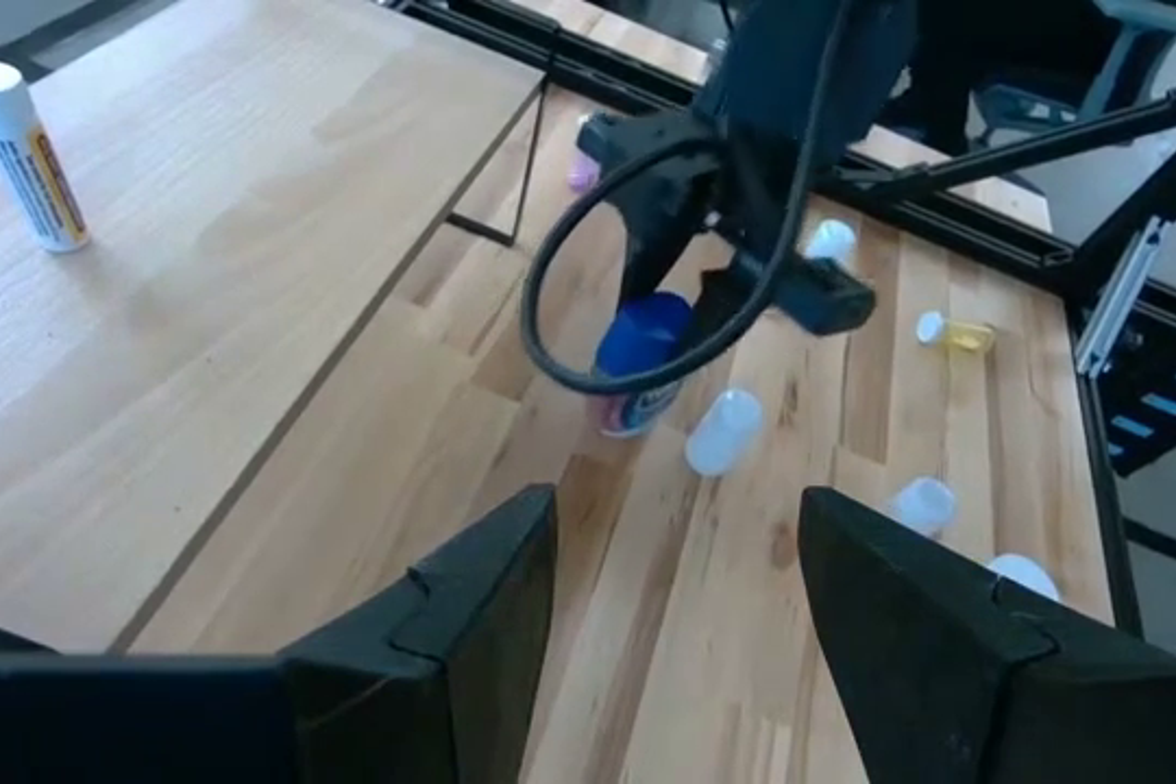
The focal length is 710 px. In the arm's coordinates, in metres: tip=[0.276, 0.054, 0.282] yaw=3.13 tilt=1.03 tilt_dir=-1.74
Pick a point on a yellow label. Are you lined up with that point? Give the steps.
Yellow label: pixel (53, 192)
Spot straight below the gripper: (542, 740)
Offset right in the picture ~ -0.206 m
Offset up in the picture ~ 0.170 m
Picture right, in the arm's axes = (cos(yaw), sin(yaw)) = (cos(3.13), sin(3.13)) = (-1.000, 0.012)
Picture up, in the arm's axes = (-sin(yaw), cos(yaw)) = (-0.012, -1.000)
Move = offset right * picture right + offset up * picture up = -0.206 * (-1.000, 0.012) + 0.170 * (-0.012, -1.000) = (0.204, -0.172) m
New position = tip + move = (0.276, 0.054) + (0.204, -0.172) = (0.480, -0.118) m
Length of the move = sqrt(0.204**2 + (-0.172)**2) = 0.267 m
Lined up (within 0.02 m)? 0.267 >= 0.02, so no
